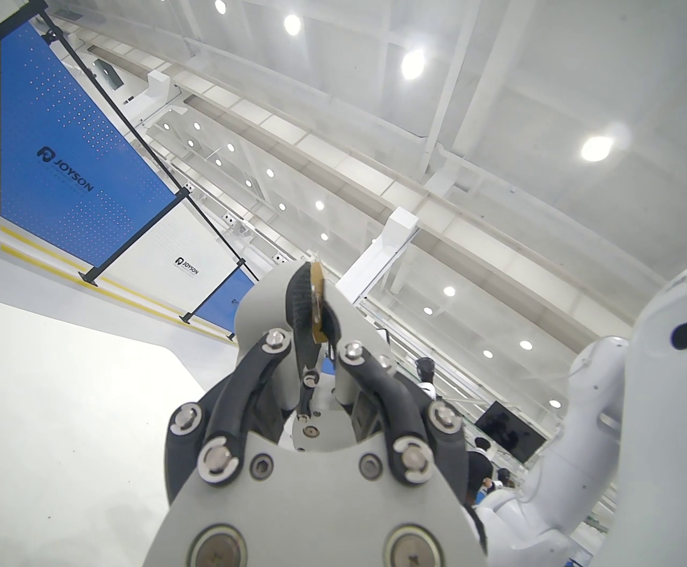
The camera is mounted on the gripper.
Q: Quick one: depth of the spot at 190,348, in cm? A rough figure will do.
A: About 278 centimetres from the camera.
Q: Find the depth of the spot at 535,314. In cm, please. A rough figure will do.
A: Around 446 centimetres.
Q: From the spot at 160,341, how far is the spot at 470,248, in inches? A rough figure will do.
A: I'd say 170 inches.
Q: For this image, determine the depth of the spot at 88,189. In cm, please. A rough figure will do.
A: It's roughly 174 centimetres from the lens.
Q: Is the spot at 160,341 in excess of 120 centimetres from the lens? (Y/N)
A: Y
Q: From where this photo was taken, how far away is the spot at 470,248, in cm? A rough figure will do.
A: About 400 centimetres.
